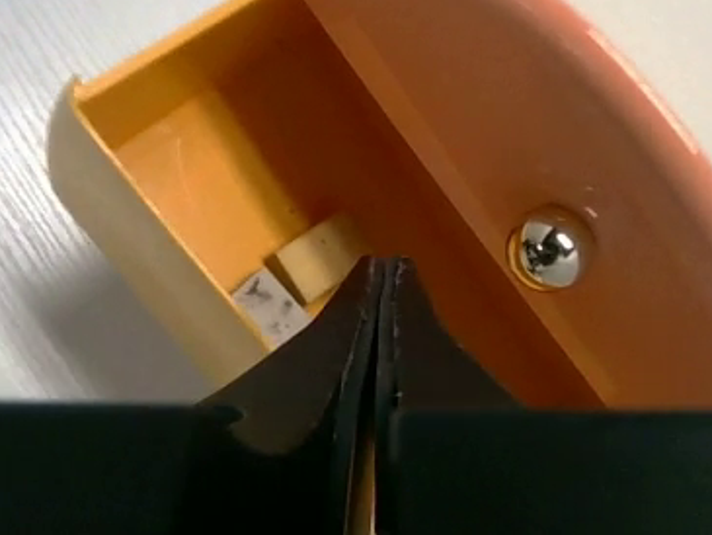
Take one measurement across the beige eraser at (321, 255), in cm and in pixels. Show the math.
Real size ≈ 3.4 cm
Edge pixels: (285, 288), (352, 228)
Size in pixels = √((352 − 285)² + (288 − 228)²) = 90 px
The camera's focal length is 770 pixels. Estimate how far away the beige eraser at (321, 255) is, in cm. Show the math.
Depth = focal length × real size ÷ size in pixels = 770 × 3.4 ÷ 90 = 29.1 cm
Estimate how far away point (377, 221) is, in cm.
29.8
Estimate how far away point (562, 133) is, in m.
0.184
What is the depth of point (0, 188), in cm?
33.4
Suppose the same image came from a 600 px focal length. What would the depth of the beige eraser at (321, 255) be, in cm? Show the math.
Depth = focal length × real size ÷ size in pixels = 600 × 3.4 ÷ 90 = 22.7 cm
